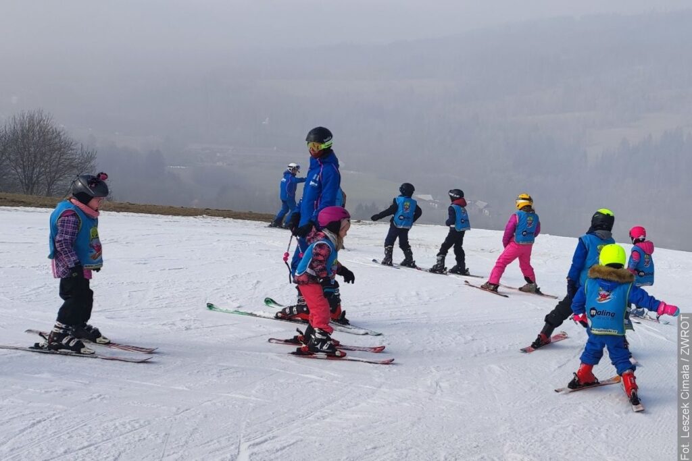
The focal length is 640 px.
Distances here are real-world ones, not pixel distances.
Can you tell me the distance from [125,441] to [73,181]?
289cm

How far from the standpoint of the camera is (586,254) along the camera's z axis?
7.34m

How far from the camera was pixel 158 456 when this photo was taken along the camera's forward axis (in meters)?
4.02

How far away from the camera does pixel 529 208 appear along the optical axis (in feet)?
38.0

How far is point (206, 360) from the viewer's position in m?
6.28

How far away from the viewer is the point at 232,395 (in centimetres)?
528

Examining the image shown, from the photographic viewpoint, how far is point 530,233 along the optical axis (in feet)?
37.8

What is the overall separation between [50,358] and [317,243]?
2.72 m

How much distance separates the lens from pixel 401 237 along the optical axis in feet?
47.8

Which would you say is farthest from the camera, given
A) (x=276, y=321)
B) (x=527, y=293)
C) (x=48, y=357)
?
(x=527, y=293)

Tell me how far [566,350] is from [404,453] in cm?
403

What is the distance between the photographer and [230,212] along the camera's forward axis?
2709 cm

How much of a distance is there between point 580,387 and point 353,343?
8.22 feet

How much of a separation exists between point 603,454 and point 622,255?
6.28ft

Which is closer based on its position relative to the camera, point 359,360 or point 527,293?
point 359,360

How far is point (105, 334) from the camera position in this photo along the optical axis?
7082 mm

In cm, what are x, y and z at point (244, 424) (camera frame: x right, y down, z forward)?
(-74, 142, 468)

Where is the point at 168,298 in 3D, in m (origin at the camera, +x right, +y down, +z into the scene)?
(-2.62, 1.01, 9.41)

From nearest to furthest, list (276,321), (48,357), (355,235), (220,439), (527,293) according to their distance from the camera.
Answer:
(220,439) → (48,357) → (276,321) → (527,293) → (355,235)

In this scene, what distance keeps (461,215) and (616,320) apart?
8.50 meters

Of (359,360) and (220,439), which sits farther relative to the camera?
(359,360)

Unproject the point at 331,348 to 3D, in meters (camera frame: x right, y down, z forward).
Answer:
(-0.15, 1.21, 6.53)

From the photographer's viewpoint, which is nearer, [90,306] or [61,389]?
[61,389]
